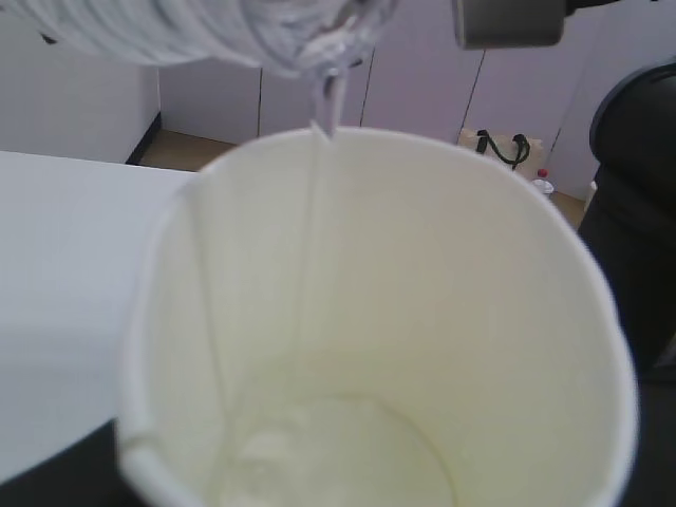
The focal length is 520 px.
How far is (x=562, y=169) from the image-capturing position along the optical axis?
7.279 ft

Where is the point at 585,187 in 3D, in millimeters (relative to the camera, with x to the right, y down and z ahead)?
(1070, -211, 2264)

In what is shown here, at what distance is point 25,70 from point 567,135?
1900mm

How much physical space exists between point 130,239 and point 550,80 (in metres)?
1.975

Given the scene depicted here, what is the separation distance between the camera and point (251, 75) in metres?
1.995

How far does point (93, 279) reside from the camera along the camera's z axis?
351 millimetres

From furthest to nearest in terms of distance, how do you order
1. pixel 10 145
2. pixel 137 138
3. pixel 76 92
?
1. pixel 137 138
2. pixel 76 92
3. pixel 10 145

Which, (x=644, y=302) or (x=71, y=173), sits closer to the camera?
(x=644, y=302)

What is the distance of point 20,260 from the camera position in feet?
1.164

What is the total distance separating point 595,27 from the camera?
74.79 inches

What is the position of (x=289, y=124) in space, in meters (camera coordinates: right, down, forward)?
(-0.195, -0.454, 2.104)

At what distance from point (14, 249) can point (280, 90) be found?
1.760 meters

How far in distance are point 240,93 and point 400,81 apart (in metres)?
0.624

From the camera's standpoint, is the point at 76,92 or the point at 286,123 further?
the point at 286,123

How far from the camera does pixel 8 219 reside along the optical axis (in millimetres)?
389

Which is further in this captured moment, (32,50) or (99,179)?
(32,50)

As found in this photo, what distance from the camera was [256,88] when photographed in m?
2.023

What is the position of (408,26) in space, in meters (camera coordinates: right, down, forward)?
(0.253, -0.757, 1.888)

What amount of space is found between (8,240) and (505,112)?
198.7cm

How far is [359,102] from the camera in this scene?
6.741ft

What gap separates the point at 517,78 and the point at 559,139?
336mm

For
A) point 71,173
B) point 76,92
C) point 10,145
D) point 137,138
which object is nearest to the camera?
point 71,173

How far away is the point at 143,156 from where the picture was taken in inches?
74.40
